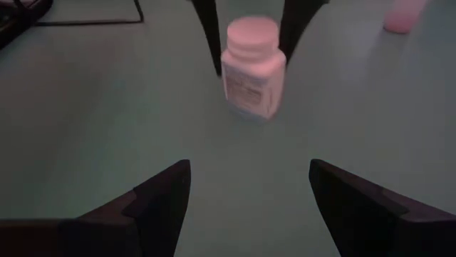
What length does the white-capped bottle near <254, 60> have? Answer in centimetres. Best guess, 9.1 cm.
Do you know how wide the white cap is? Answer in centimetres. 3.9 cm, roughly.
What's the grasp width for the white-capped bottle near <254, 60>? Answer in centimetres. Maybe 5.3 cm.
